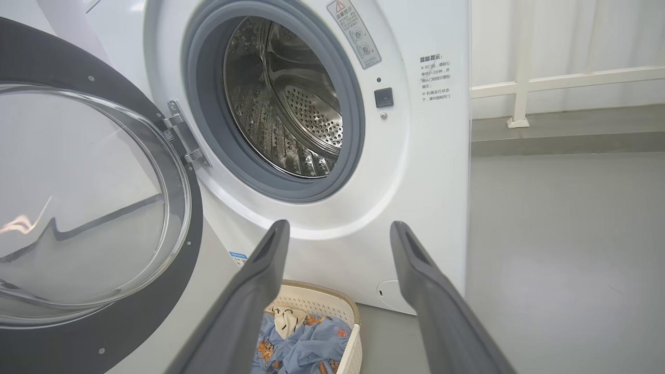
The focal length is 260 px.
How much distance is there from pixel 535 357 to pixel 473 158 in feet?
2.676

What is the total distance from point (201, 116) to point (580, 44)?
1.288m

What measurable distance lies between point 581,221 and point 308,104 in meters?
0.818

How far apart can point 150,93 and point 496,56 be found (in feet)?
3.954

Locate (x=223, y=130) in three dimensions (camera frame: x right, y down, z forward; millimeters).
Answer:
(-217, -153, 524)

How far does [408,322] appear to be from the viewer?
0.557 metres

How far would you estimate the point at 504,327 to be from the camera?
49.4 cm

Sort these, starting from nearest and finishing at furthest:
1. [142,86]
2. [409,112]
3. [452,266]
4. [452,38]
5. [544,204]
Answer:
1. [452,38]
2. [409,112]
3. [452,266]
4. [142,86]
5. [544,204]

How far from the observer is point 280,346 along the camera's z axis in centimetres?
49.7

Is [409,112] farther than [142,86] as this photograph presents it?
No

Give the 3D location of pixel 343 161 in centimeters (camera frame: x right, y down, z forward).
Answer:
(2.1, -6.9, 40.0)

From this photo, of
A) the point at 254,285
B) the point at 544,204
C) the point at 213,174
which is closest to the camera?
the point at 254,285

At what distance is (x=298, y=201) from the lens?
0.504 metres

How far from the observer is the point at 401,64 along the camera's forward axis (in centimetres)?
28.9

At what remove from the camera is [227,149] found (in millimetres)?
523

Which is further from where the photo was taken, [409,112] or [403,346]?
[403,346]

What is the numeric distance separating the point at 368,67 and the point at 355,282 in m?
0.412

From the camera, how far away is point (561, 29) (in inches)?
34.66

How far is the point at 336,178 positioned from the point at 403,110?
153 millimetres

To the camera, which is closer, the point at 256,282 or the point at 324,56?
the point at 256,282

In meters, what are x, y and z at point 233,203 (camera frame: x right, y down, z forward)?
(-0.218, -0.003, 0.581)

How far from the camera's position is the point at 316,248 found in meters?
0.533

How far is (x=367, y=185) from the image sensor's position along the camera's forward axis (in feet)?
1.355
